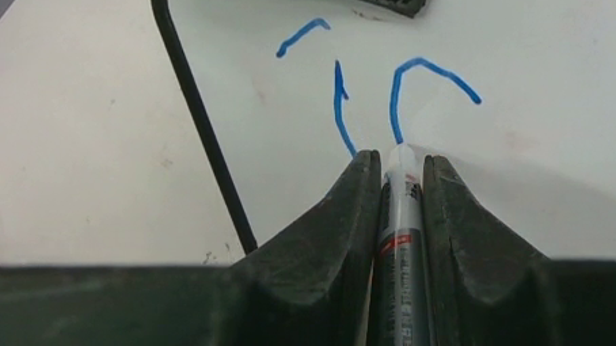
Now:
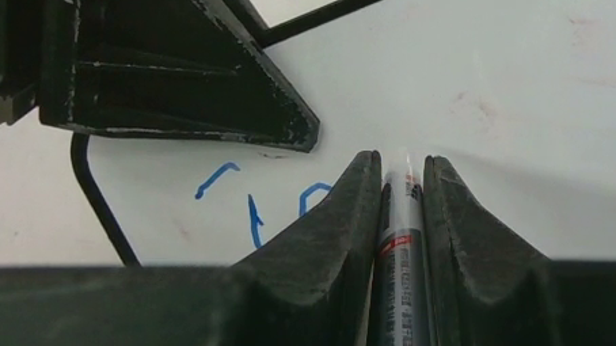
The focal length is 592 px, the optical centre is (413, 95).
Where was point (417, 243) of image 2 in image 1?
on the gripper
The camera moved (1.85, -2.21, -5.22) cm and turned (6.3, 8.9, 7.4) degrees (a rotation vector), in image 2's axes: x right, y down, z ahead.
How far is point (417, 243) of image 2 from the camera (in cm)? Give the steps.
In image 1: it moves with the camera, so can't triangulate
Depth ≈ 10.6 cm
